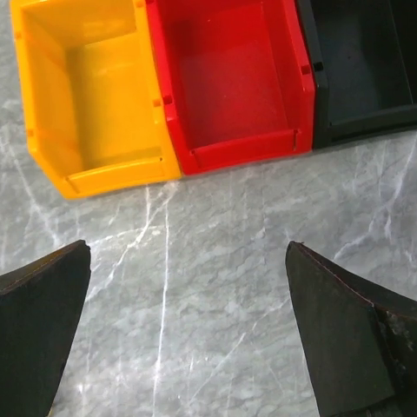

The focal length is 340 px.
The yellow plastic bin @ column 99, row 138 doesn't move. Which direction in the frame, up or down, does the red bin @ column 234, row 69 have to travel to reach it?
down

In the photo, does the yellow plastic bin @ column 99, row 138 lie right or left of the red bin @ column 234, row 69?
left

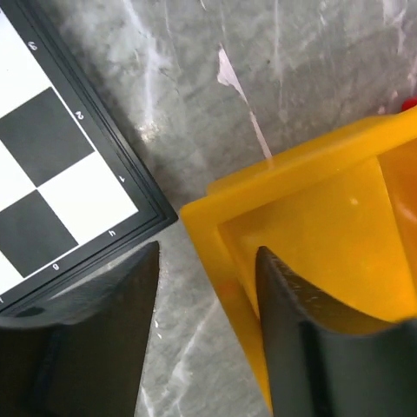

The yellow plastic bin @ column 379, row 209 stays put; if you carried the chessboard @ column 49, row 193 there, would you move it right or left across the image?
right

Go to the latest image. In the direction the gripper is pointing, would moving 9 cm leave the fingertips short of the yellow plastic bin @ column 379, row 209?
no

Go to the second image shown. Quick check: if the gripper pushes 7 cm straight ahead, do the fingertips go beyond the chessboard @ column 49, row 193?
yes

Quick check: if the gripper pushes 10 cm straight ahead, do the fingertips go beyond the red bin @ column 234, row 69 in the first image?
no

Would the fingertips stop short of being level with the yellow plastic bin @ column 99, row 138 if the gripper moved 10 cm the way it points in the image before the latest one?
yes

